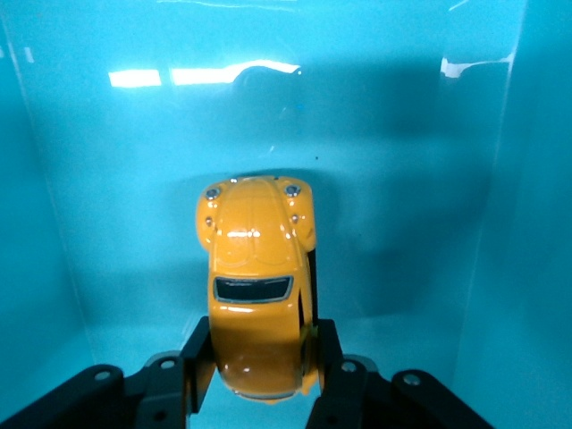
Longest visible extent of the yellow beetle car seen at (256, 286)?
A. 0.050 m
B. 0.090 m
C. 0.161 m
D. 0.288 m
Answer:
B
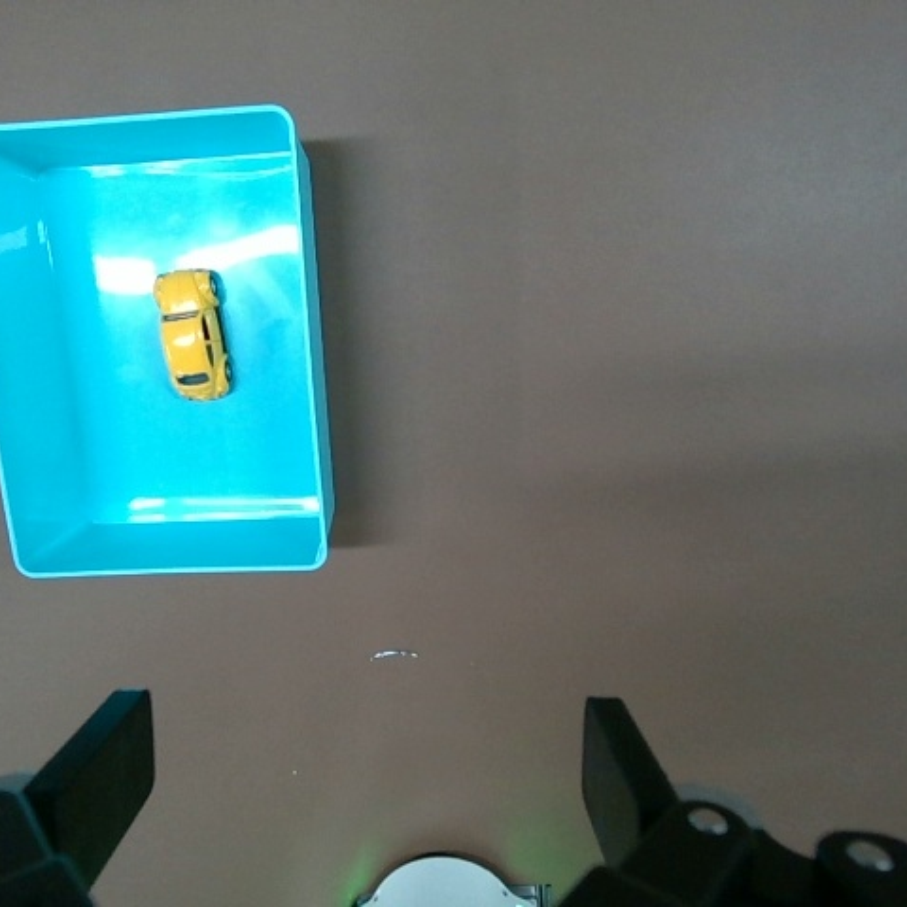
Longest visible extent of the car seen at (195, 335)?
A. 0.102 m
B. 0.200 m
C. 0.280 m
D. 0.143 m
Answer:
A
